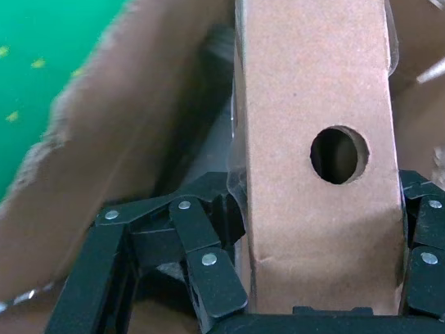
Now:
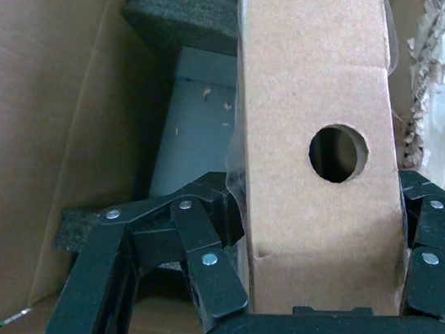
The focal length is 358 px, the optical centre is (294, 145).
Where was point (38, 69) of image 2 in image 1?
[129, 90]
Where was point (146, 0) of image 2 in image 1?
[219, 44]
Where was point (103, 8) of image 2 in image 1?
[185, 46]
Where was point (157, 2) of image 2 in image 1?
[228, 49]
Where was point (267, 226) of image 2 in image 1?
moved
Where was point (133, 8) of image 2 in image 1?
[208, 48]
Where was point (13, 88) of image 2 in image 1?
[108, 103]
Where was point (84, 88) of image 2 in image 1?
[151, 107]
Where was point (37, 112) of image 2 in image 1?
[115, 123]
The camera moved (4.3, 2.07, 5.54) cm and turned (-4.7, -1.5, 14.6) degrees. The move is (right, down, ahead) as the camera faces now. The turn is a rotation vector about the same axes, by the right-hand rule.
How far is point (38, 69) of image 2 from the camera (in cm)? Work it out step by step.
Same point in image 1: (129, 90)
Lens distortion: small
With the camera's turn undone = (129, 90) rotated by (4.7, 1.5, -14.6) degrees = (126, 103)
Disparity in x = 126 - 38 = 88 px
Pixels from centre = 126 - 294 = -168 px
Depth = (focal length * move right - pixels from centre * move ahead) / disparity = (358 * 4.3 - (-168) * 5.54) / 88 = (1539.4 - (-930.72)) / 88 = 2470.12 / 88 = 28.1 cm
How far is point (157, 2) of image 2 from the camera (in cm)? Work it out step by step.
Same point in image 1: (228, 49)
Lens distortion: small
With the camera's turn undone = (228, 49) rotated by (4.7, 1.5, -14.6) degrees = (210, 37)
Disparity in x = 210 - 157 = 53 px
Pixels from centre = 210 - 294 = -84 px
Depth = (focal length * move right - pixels from centre * move ahead) / disparity = (358 * 4.3 - (-84) * 5.54) / 53 = (1539.4 - (-465.36)) / 53 = 2004.76 / 53 = 37.8 cm
